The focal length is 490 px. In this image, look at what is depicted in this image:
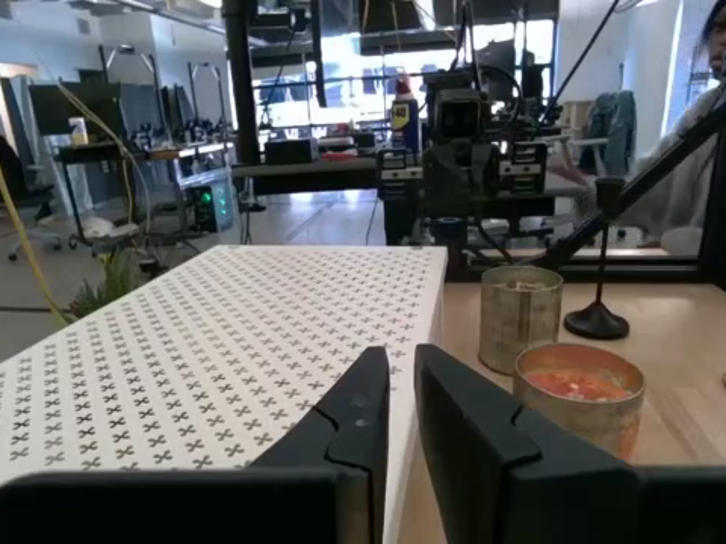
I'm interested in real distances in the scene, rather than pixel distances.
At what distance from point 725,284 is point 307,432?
78.1 centimetres

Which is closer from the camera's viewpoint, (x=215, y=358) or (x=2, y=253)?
(x=215, y=358)

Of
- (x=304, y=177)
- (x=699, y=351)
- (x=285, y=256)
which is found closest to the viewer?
(x=285, y=256)

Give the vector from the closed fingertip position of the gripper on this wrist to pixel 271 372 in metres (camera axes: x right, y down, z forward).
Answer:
(-0.050, 0.026, 0.115)

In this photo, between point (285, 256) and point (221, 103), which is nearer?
point (285, 256)

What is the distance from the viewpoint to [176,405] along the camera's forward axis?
0.661 feet

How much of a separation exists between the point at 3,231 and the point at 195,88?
7.622 feet

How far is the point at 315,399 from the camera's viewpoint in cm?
19.9

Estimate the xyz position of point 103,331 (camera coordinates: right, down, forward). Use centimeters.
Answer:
(-15.2, 3.5, 28.0)

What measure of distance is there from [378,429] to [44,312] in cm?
338.7

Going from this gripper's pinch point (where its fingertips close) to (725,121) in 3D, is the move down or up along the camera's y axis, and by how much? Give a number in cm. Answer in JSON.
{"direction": "up", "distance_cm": 21.1}

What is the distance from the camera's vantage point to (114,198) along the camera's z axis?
435.1cm

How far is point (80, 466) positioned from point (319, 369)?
101 mm

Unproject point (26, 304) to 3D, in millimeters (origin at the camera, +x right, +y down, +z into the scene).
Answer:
(-2078, 201, 2937)

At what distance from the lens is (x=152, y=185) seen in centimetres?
437.7

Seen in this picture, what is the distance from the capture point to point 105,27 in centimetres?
448.3

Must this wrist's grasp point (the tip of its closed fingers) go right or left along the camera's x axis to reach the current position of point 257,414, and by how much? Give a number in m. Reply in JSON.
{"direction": "left", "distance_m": 0.049}

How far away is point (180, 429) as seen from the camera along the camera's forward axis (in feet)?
0.606

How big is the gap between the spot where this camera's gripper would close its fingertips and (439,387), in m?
0.026

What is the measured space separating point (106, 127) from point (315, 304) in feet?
12.630

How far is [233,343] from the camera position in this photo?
0.256m

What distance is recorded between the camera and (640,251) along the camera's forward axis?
774 millimetres

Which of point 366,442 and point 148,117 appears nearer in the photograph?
point 366,442

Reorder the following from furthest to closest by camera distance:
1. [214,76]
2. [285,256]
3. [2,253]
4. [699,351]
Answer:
1. [214,76]
2. [2,253]
3. [699,351]
4. [285,256]

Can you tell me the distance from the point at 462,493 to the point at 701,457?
1.206 ft

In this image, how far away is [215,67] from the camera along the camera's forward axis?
181.16 inches

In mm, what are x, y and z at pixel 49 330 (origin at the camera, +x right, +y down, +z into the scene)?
(-1725, 320, 2618)
